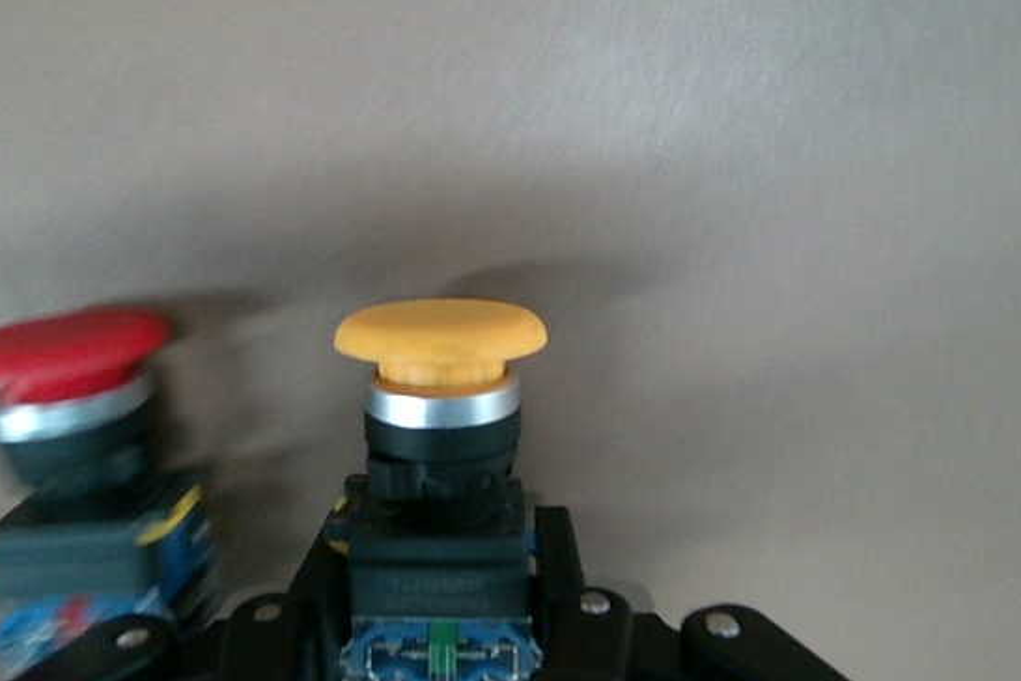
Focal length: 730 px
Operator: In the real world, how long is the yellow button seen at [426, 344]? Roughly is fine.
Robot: 39 millimeters
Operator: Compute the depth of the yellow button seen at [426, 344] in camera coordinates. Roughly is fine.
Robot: 129 millimeters
